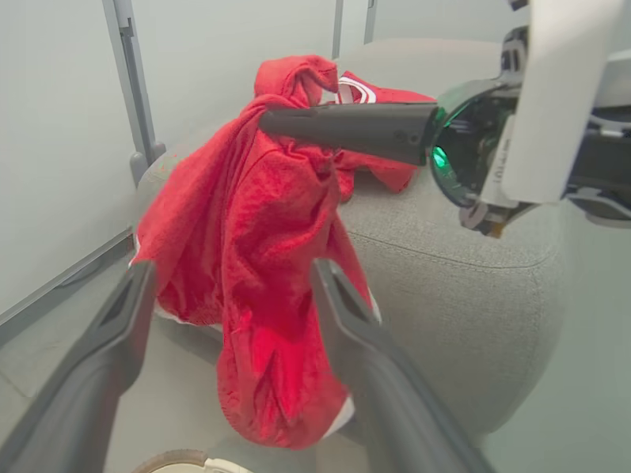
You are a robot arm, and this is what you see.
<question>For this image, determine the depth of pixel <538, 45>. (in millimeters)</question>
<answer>130 mm</answer>
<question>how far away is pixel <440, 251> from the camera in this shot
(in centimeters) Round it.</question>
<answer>41 cm</answer>
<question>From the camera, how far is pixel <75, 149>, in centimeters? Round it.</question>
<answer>68 cm</answer>
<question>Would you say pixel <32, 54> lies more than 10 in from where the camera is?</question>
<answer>yes</answer>
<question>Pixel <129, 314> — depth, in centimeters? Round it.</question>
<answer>8 cm</answer>
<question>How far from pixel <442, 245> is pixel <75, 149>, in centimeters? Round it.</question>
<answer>67 cm</answer>
